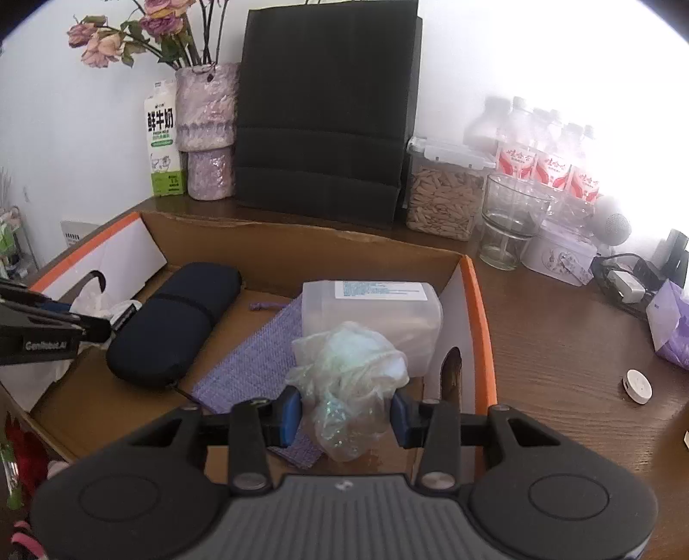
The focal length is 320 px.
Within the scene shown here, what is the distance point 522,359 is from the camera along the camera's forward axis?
25.5 cm

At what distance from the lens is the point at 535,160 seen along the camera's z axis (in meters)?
0.37

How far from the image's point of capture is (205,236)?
11.17 inches

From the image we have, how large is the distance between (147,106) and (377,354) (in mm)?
621

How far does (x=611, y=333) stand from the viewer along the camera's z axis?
0.29 m

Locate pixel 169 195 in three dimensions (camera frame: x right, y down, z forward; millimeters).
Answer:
(-345, -227, 531)

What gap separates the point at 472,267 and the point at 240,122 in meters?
0.40

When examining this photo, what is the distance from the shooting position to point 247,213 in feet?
1.52

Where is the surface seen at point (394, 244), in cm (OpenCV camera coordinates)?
(3.9, -5.3, 25.0)

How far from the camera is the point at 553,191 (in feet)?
1.25

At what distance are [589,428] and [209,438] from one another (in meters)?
0.27

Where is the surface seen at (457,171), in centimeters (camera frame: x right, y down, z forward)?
(14.6, -18.1, 37.1)

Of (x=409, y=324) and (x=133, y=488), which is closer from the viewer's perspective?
(x=133, y=488)

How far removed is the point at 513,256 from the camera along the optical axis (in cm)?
37.4

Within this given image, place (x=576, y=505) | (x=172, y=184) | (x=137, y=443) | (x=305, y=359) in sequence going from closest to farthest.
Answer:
1. (x=576, y=505)
2. (x=137, y=443)
3. (x=305, y=359)
4. (x=172, y=184)

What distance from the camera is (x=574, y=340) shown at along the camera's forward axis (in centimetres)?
27.8

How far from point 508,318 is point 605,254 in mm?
308

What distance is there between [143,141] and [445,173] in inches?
27.00

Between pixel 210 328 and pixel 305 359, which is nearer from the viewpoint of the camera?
pixel 305 359

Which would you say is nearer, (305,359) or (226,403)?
(305,359)

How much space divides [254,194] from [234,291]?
10.23 inches

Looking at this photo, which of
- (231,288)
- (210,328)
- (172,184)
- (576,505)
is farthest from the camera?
(172,184)

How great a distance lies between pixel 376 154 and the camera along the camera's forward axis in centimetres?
38.2
